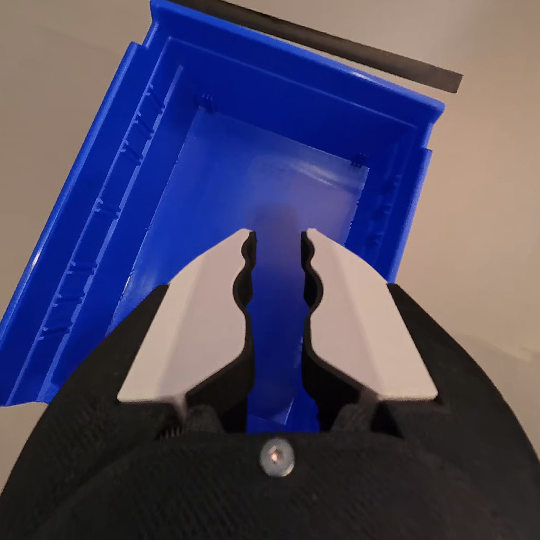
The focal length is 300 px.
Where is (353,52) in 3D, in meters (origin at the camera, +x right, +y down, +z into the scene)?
(0.088, -0.231, 0.296)

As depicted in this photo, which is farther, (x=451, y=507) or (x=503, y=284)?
(x=503, y=284)

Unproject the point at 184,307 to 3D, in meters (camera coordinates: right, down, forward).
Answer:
(-0.025, 0.010, 0.089)

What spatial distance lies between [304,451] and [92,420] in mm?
43

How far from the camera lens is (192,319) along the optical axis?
8.5cm

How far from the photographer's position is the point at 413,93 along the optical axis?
0.625 ft

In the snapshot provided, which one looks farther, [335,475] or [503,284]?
[503,284]

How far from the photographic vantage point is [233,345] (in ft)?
0.252

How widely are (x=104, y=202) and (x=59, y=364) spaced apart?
0.413 feet

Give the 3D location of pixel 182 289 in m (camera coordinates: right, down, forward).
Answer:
(-0.028, 0.006, 0.096)

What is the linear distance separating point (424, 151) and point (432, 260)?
134 mm

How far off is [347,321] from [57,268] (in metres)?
0.199

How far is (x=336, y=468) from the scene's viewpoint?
0.051 m

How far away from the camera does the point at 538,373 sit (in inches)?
12.43

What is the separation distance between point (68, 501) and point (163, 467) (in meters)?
0.014

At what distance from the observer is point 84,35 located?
0.959 feet

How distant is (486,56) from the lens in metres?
0.297

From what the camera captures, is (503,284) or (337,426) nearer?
(337,426)

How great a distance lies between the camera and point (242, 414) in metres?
0.277

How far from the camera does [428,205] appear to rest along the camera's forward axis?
29.1 cm

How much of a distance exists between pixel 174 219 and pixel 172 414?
24.4cm
